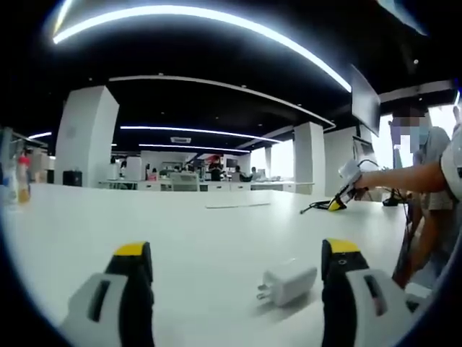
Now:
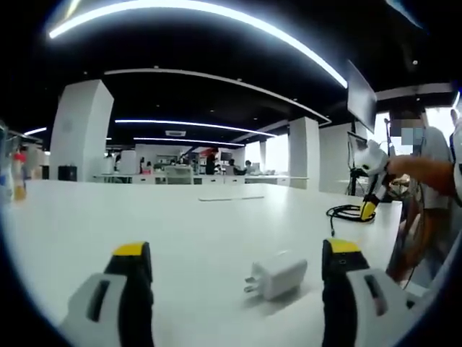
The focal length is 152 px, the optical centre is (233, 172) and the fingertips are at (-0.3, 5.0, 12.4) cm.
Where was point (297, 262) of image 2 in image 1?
[307, 270]
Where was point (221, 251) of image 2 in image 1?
[230, 258]
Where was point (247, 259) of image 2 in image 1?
[256, 267]
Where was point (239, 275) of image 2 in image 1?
[249, 282]
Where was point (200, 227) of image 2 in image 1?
[207, 234]
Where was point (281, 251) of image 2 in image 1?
[290, 259]
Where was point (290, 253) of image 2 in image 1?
[299, 260]
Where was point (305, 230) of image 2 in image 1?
[313, 236]
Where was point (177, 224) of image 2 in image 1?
[184, 231]
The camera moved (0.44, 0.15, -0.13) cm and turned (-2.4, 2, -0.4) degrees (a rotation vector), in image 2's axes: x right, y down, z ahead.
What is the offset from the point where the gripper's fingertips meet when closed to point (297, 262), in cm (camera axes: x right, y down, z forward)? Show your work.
Same point in image 1: (307, 270)
Lens distortion: too large to triangulate
Depth by eye ≈ 11.3 cm
Right of the camera ≈ 5.9 cm
Down from the camera ≈ 8.2 cm
From the fingertips = (right, down, depth) − fingertips = (5.9, 8.2, 11.3) − (-0.3, 5.0, 12.4) = (6.2, 3.2, -1.1) cm
Between the fingers? no
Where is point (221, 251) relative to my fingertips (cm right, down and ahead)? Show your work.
Same point in image 1: (230, 258)
Lens distortion: too large to triangulate
Depth by eye ≈ 21.0 cm
Right of the camera ≈ -1.8 cm
Down from the camera ≈ 12.0 cm
From the fingertips = (right, down, depth) − fingertips = (-1.8, 12.0, 21.0) − (-0.3, 5.0, 12.4) = (-1.5, 7.0, 8.6) cm
Between the fingers? no
